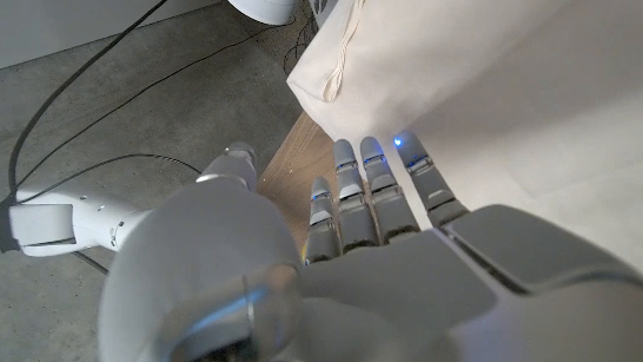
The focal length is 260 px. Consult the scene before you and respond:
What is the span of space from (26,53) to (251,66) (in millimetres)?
690

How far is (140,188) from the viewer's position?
755 mm

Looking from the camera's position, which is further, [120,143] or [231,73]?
[231,73]

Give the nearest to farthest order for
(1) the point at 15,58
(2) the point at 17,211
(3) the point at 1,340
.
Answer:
(2) the point at 17,211, (3) the point at 1,340, (1) the point at 15,58

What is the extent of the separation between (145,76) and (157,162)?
0.310 metres

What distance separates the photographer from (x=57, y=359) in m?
0.534

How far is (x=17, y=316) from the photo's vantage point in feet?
1.731

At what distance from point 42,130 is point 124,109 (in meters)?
0.205

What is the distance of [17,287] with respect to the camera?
54.3cm

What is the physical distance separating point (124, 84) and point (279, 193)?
0.767 meters

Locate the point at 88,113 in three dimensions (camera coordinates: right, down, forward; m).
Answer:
(-0.714, -0.189, 0.764)

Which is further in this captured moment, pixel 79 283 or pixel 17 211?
pixel 79 283

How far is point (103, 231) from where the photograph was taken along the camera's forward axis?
0.355 m

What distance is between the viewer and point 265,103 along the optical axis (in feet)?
3.531

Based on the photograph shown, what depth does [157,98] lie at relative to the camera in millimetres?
879

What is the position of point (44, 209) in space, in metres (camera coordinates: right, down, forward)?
(-0.398, 0.037, 0.354)

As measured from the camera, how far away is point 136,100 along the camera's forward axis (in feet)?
2.765

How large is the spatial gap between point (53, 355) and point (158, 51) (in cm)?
89.1

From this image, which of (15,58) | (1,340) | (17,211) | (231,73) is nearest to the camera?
(17,211)

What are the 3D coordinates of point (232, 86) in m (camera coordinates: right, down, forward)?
(-0.359, -0.347, 1.034)

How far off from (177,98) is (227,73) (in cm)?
23.0

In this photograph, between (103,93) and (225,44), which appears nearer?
(103,93)

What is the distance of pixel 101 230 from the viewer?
35.5 centimetres
